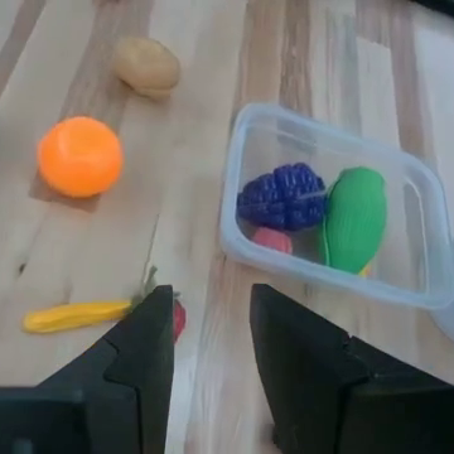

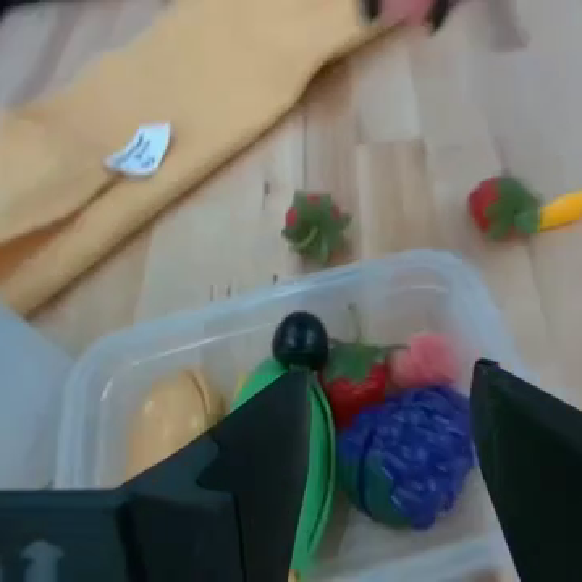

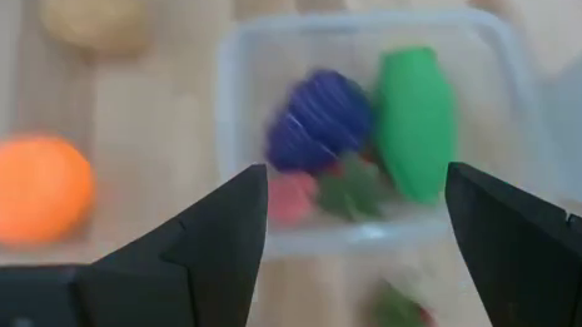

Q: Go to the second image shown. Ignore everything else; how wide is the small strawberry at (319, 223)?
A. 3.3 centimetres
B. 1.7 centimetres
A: A
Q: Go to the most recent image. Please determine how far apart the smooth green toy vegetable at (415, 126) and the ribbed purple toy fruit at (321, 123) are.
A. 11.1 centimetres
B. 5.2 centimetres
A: B
